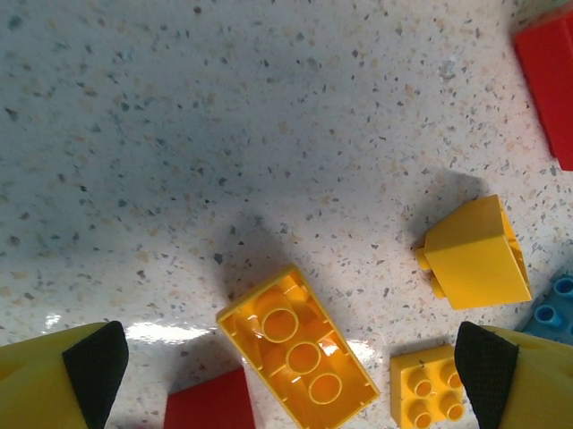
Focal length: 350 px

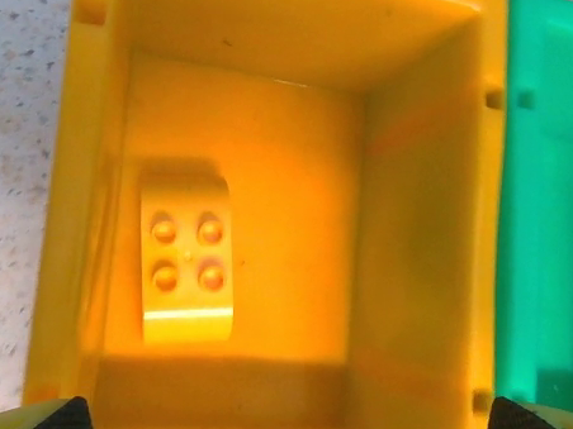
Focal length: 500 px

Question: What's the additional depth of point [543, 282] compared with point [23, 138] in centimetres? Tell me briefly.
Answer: Around 5.6 cm, I think.

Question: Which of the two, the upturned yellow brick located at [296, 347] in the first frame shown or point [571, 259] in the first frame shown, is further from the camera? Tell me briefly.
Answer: Point [571, 259] in the first frame shown.

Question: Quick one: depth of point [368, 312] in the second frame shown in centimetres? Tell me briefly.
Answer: Close to 19.6 cm.

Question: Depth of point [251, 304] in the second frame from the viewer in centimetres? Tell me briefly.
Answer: Close to 19.6 cm.

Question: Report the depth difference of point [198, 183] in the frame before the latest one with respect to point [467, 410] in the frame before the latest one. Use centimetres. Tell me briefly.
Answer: Looks like -4.9 cm.

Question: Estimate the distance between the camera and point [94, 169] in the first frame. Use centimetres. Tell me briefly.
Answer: 11.6 cm from the camera.

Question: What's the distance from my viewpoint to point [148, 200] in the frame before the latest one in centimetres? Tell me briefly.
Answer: Close to 12.2 cm.

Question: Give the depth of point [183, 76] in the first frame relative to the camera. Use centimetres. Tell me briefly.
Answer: Looks like 11.7 cm.

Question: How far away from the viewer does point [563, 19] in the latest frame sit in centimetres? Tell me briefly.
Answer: Maybe 15.6 cm.

